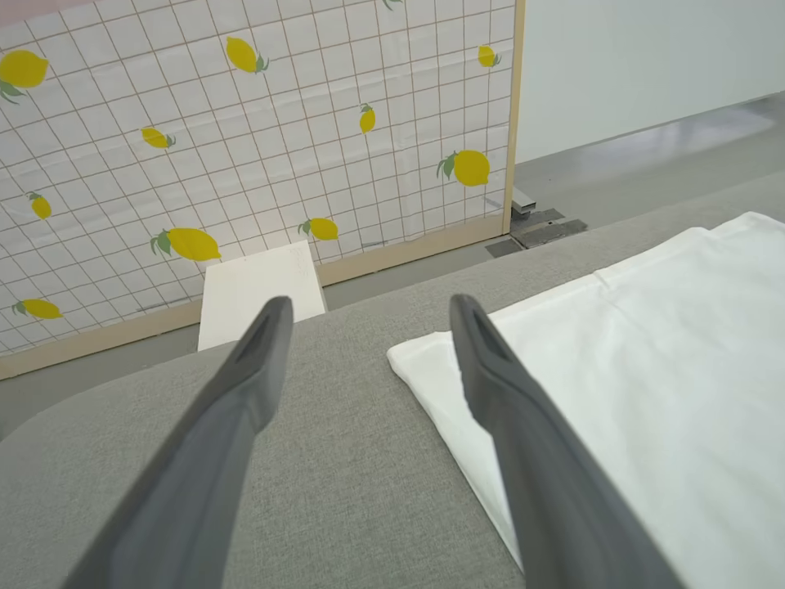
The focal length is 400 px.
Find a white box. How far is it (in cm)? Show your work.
Location: (257, 286)
Edges: (202, 309), (316, 274)
Size in pixels = √((316 − 202)² + (309 − 274)²) = 119 px
Real size ≈ 21.5 cm
Depth = focal length × real size / size in pixels = 400 × 21.5 / 119 = 72.3 cm
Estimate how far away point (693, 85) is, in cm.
101.0
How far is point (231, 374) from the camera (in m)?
0.081
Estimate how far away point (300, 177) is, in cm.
74.6
